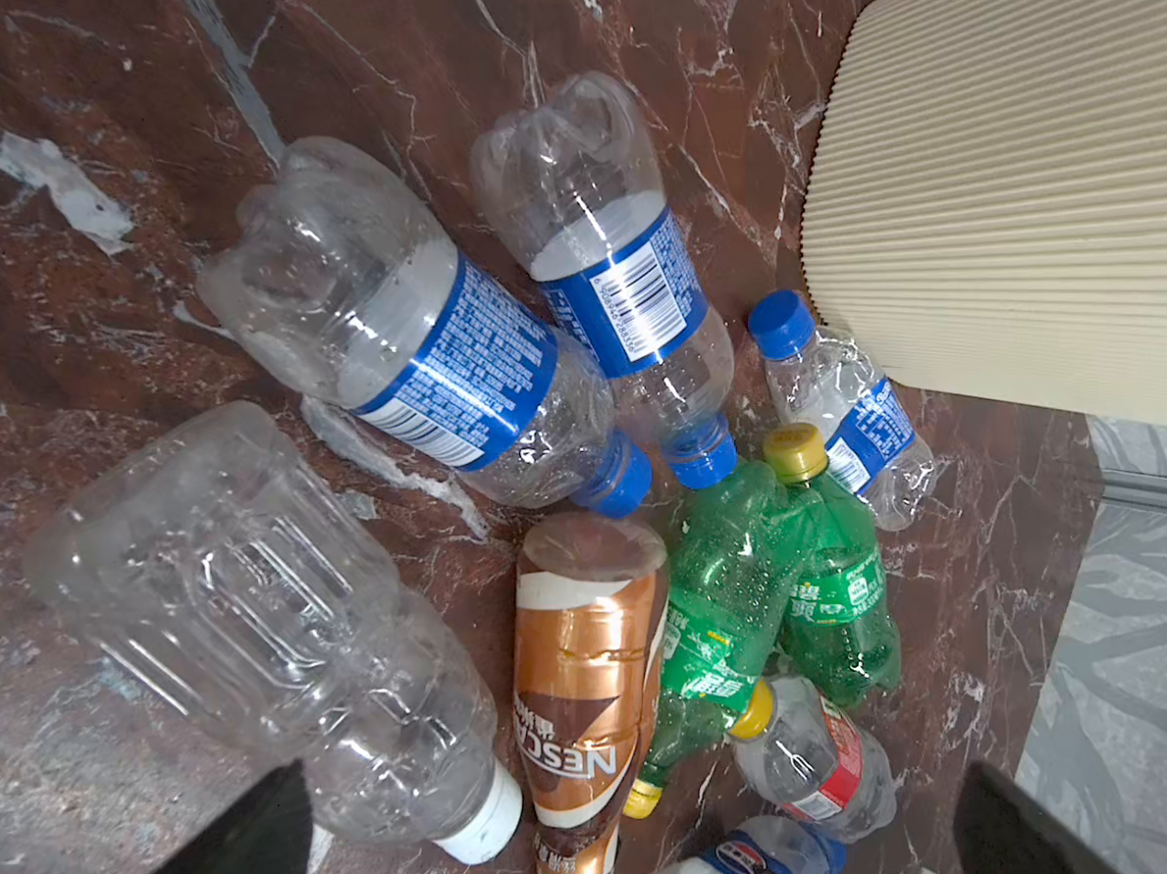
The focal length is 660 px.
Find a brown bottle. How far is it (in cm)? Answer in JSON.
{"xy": [578, 700], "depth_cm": 23.7}
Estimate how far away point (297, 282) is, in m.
0.16
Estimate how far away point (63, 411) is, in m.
0.18
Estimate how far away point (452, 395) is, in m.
0.19
